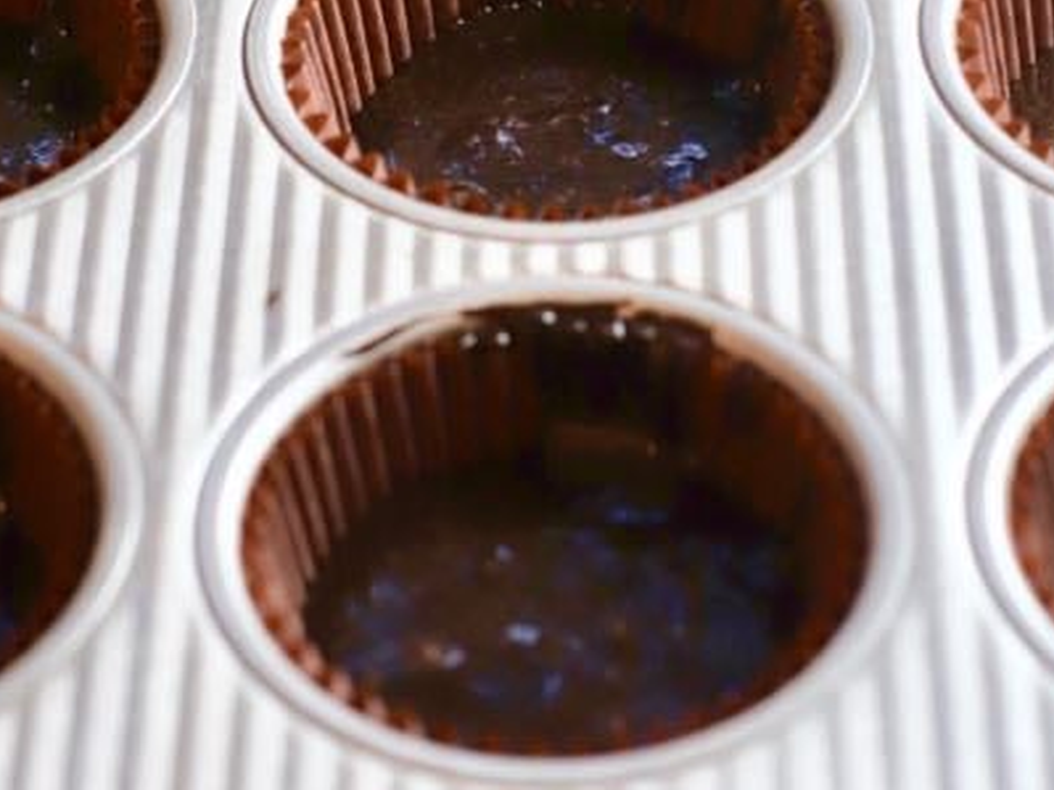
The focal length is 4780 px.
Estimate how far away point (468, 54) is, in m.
0.60
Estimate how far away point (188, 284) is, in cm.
53.2
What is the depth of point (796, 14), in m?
0.58
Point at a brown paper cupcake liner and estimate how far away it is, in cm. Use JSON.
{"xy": [537, 410], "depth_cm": 53.6}
